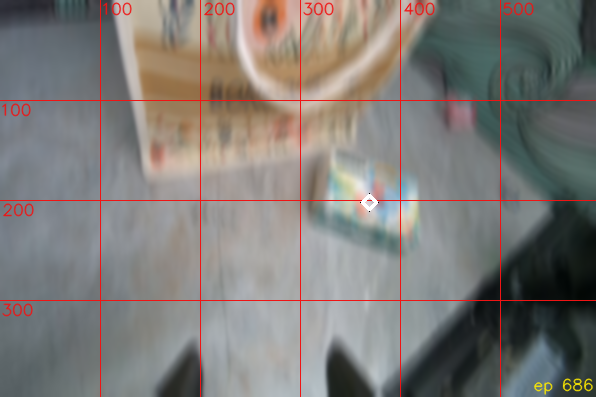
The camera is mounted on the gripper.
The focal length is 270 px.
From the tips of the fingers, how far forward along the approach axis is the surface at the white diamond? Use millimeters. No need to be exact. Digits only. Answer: 264
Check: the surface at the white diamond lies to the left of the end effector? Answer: nope
